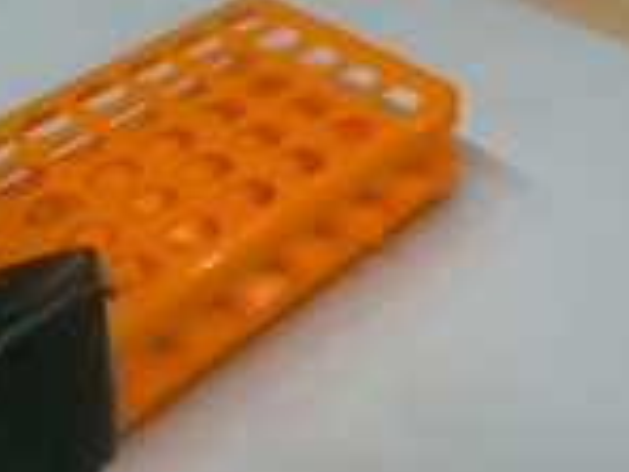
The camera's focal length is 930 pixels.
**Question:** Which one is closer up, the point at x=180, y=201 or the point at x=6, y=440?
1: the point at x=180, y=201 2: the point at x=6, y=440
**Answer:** 2

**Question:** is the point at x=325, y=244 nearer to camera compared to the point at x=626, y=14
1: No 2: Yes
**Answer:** 2

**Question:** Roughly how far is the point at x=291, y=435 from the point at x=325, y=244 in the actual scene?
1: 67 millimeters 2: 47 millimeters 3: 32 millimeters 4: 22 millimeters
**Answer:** 1

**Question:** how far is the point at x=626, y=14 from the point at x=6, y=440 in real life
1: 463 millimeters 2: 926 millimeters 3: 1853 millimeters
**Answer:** 1

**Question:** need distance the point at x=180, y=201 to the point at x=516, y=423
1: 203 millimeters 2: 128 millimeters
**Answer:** 2

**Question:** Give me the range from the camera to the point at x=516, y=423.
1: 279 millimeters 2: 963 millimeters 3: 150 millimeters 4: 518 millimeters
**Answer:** 1

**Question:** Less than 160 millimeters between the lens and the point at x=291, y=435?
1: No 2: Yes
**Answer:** 1

